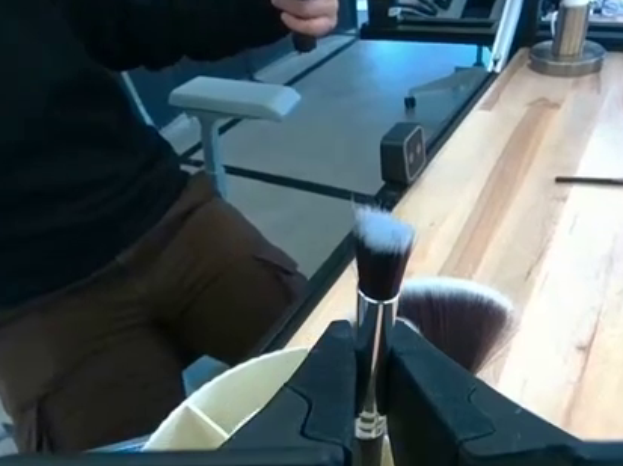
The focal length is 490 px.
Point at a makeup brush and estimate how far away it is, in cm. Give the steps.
Location: (457, 311)
Endpoints: (412, 279), (499, 342)
Span in the image = sqrt((499 - 412)^2 + (342 - 279)^2) = 107 px
Real span ≈ 4.4 cm
Distance = focal length * real span / span in the image = 490 * 4.4 / 107 = 20.1 cm
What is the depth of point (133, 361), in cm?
61.3
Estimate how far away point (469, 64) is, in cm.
73.0
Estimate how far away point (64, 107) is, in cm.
53.3
